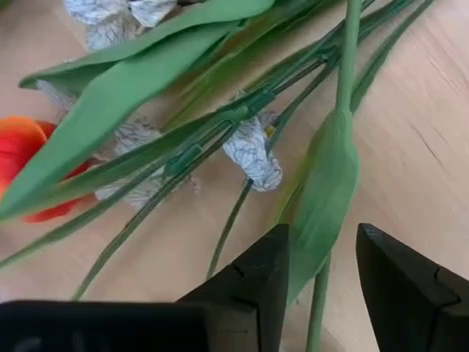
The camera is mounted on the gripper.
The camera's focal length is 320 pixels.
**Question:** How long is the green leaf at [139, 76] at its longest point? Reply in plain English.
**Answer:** Roughly 7.3cm at its longest.

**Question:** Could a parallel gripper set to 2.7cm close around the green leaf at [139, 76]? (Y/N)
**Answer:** Y.

